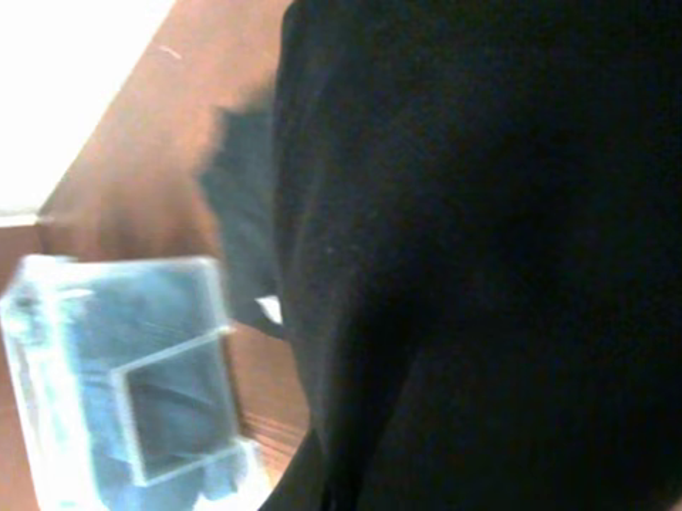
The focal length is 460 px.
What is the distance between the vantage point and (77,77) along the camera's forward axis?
0.560 metres

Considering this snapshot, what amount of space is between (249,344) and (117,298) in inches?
4.45

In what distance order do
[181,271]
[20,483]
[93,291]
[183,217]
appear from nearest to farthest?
[93,291], [181,271], [183,217], [20,483]

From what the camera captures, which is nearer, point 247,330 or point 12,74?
point 247,330

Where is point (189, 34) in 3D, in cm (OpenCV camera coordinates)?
(-14.1, -20.8, 43.9)

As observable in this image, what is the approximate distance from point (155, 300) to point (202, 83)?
0.202m

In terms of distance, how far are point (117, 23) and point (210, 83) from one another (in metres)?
0.139

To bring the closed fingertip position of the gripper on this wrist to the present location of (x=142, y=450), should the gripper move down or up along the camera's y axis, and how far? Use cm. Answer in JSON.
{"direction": "down", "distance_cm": 11.7}

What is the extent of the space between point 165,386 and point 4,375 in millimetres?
940

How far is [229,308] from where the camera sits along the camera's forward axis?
42.2 centimetres

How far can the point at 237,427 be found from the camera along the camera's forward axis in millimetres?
420

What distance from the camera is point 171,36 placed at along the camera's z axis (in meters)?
0.472

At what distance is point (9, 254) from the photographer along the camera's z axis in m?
1.120

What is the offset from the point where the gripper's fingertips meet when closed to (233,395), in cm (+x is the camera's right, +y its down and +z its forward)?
(-10.4, 9.5, 33.8)

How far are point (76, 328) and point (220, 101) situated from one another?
0.217m

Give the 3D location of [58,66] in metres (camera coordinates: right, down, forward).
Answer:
(-0.313, -0.211, 0.529)

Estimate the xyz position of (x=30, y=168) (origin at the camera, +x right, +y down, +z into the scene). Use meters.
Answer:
(-0.543, -0.154, 0.838)

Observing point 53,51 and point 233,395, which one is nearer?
point 233,395

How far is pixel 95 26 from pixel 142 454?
405mm

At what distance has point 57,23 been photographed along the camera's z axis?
454 millimetres

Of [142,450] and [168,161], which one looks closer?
[142,450]

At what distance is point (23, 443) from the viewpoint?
107.7 cm

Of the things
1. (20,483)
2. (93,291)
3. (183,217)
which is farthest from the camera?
(20,483)

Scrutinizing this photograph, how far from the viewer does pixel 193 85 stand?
17.47 inches

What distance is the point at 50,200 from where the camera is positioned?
1050mm

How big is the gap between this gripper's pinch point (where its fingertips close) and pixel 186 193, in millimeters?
436
